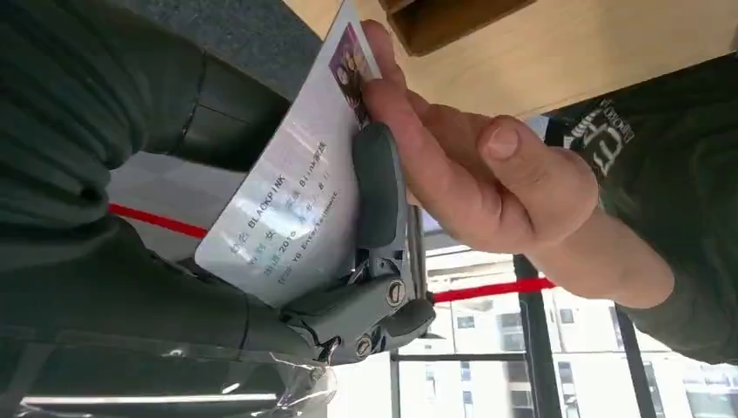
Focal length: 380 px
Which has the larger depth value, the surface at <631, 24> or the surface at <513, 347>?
The surface at <513, 347>

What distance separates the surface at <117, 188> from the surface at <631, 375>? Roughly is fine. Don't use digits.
Three hundred seventy-six centimetres

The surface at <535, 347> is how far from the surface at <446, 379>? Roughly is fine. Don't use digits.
Ninety centimetres

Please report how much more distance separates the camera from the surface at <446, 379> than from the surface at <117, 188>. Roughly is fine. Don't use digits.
Eighty-seven centimetres

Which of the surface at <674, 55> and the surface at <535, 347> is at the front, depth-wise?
The surface at <674, 55>

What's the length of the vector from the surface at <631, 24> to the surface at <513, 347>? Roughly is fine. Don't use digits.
Three hundred twenty centimetres

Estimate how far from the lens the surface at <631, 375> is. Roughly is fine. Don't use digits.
Two hundred sixty-one centimetres

